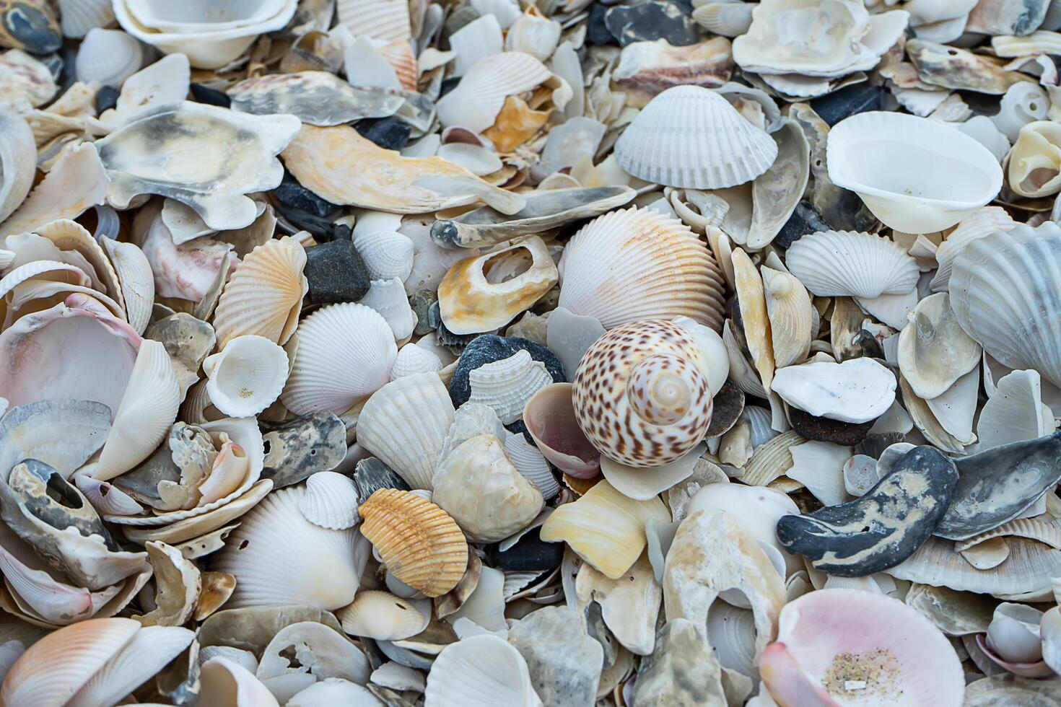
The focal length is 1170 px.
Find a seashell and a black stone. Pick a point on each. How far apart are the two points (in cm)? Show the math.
Seashell: at (384, 176), depth ≈ 23.8 cm
Black stone: at (876, 519), depth ≈ 19.3 cm
Gap across the image ≈ 10.8 cm
Depth gap = 23.8 − 19.3 = 4.5 cm
Distance = √(gap across the image² + depth gap²) = √(10.8² + 4.5²) = 11.7 cm
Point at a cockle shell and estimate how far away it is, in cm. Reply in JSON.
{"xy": [695, 143], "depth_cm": 23.1}
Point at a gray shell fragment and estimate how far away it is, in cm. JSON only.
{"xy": [528, 216], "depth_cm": 23.3}
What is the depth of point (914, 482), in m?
0.195
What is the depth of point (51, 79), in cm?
25.5
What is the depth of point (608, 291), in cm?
21.9
